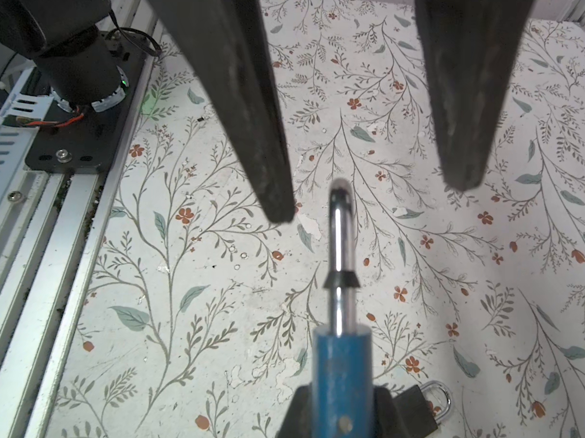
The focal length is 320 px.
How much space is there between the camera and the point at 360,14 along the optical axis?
505 mm

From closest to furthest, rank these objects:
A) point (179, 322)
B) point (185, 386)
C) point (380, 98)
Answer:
point (185, 386), point (179, 322), point (380, 98)

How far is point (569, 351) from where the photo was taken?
0.856 ft

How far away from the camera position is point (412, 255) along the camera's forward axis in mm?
308

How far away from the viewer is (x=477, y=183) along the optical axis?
0.073 m

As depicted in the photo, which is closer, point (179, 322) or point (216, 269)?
point (179, 322)

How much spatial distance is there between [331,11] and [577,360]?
53.2 centimetres

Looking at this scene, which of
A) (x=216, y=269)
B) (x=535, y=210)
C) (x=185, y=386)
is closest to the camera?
(x=185, y=386)

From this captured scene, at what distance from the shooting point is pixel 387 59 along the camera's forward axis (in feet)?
1.493

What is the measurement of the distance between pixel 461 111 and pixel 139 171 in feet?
1.134

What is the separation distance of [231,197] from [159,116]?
0.438ft

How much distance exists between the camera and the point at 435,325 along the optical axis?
10.85 inches

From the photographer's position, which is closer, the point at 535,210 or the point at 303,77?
the point at 535,210

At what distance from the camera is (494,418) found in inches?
9.44

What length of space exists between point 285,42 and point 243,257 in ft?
1.016

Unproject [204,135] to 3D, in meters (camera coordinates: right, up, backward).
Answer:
(-0.093, 0.087, -0.380)

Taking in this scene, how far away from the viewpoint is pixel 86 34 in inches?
13.17

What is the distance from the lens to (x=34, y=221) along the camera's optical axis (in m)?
0.326

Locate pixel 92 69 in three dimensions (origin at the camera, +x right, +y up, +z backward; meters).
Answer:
(-0.188, 0.135, -0.347)

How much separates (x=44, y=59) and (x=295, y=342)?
322 millimetres

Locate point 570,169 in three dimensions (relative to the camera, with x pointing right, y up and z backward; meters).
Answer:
(0.355, 0.060, -0.362)

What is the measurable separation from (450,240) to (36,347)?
0.362 m
